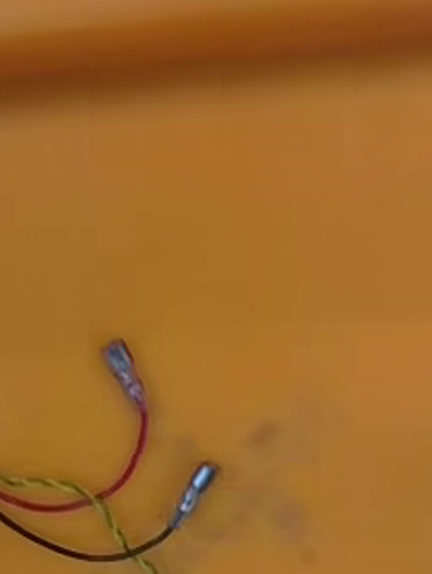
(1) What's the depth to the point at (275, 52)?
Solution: 21.9 centimetres.
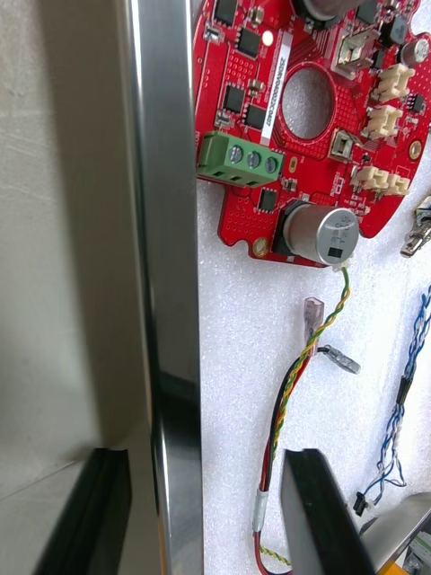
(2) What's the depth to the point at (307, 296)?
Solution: 16.5 centimetres.
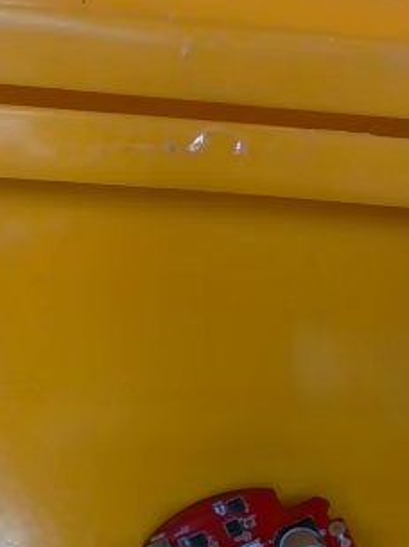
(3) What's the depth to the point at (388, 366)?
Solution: 25.2 centimetres.
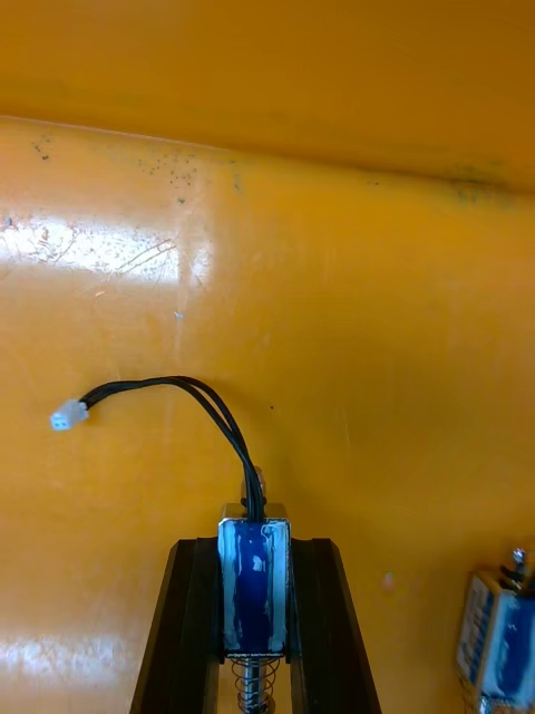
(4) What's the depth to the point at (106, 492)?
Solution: 12.1 centimetres.
